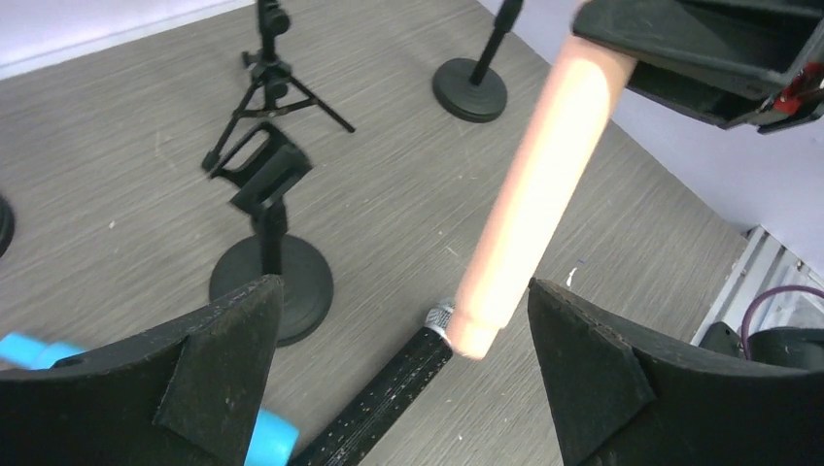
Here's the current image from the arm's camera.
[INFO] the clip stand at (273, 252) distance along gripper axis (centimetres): 11.2
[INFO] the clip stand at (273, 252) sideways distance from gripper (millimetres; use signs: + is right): -102
